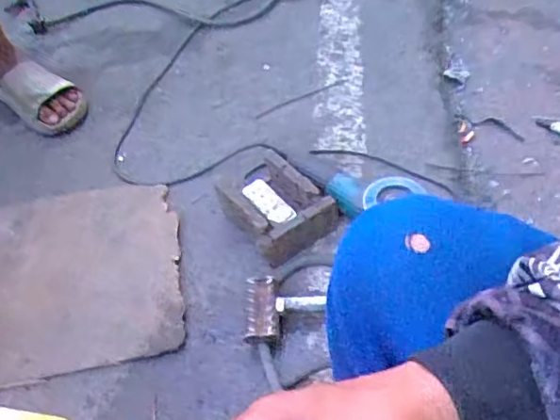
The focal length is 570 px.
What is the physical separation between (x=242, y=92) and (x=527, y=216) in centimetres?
56.5

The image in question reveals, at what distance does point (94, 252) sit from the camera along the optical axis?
0.92 m

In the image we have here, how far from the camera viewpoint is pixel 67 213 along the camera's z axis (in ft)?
3.19

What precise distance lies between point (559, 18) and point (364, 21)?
44.7 cm

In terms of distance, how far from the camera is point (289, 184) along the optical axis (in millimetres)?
906

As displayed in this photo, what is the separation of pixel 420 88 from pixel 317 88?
19.9 centimetres

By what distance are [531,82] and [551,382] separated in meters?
1.03

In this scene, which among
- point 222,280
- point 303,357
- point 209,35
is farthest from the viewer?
point 209,35

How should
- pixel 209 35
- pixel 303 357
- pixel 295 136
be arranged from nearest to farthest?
1. pixel 303 357
2. pixel 295 136
3. pixel 209 35

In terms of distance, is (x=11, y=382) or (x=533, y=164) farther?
(x=533, y=164)

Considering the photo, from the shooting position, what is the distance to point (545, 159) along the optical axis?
104.2 centimetres

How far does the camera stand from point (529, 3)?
128.6cm

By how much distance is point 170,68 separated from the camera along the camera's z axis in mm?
1123

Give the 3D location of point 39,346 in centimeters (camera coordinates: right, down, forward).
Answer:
(-34.7, 19.6, 82.5)

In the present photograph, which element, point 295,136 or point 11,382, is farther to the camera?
point 295,136

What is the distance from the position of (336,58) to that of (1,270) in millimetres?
728

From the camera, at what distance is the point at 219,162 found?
3.356 feet

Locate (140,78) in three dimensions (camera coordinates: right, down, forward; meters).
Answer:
(-0.284, -0.268, 1.168)

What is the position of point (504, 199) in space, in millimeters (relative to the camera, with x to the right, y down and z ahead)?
(391, -19, 995)

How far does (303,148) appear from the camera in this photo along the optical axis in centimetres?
100.8

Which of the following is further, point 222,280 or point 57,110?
point 57,110

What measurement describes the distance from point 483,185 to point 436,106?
18.9 centimetres

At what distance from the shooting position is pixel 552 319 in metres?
0.26
